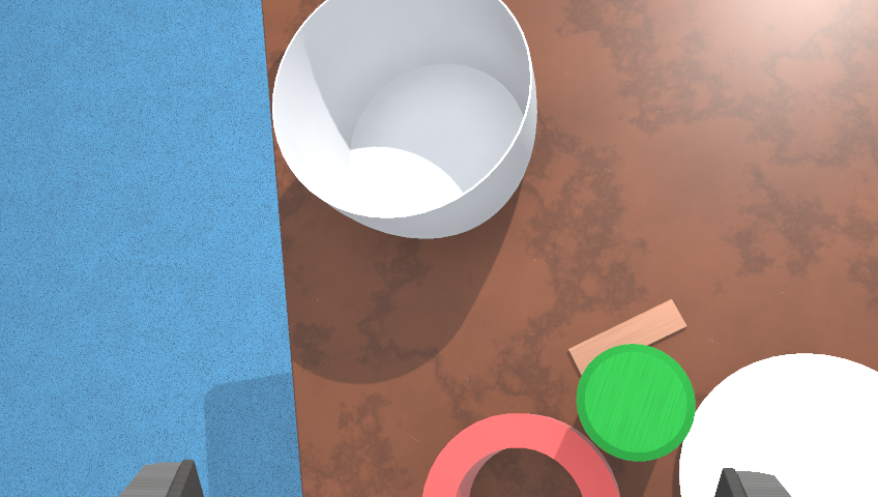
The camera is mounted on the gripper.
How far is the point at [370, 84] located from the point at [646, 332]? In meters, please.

0.26

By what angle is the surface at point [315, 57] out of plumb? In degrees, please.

3

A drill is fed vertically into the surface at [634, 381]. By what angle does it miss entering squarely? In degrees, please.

0

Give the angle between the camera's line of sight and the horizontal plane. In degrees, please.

71

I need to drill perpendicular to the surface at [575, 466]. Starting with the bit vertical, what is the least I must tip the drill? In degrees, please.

0

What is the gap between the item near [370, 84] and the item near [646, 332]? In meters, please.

0.10

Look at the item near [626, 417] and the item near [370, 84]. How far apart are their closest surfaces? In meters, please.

0.11

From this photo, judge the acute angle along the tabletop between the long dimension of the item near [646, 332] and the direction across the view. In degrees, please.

25

